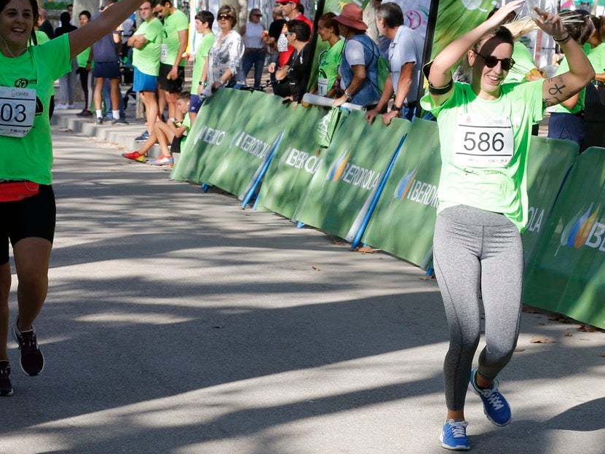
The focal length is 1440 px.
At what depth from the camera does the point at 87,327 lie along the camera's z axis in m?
8.29

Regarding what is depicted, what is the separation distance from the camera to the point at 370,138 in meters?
11.9

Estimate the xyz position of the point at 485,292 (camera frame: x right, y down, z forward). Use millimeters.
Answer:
(749, 269, 5872)

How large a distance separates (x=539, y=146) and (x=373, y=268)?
5.56 feet

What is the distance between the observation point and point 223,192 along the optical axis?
15524 mm

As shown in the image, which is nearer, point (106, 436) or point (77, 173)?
point (106, 436)

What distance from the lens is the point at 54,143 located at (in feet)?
69.3

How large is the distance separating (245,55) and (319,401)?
70.7 feet

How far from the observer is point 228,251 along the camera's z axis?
11247 mm

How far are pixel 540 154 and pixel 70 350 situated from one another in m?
3.56

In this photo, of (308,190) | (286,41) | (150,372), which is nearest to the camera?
(150,372)

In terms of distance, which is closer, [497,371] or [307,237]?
[497,371]

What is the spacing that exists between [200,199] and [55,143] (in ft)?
23.4

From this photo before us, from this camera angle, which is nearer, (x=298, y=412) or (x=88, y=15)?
(x=298, y=412)

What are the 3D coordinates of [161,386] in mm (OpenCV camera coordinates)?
(-677, 766, 6999)

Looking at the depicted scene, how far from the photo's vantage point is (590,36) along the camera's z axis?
1395cm

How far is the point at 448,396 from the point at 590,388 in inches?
56.4

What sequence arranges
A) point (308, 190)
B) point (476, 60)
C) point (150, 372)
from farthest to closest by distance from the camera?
1. point (308, 190)
2. point (150, 372)
3. point (476, 60)

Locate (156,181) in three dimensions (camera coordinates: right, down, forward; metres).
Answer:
(-1.65, -0.51, 16.36)

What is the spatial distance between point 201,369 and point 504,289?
6.90ft

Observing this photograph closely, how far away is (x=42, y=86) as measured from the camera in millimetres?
6689

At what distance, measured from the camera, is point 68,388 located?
693 centimetres

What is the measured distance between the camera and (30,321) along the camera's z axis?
22.8ft
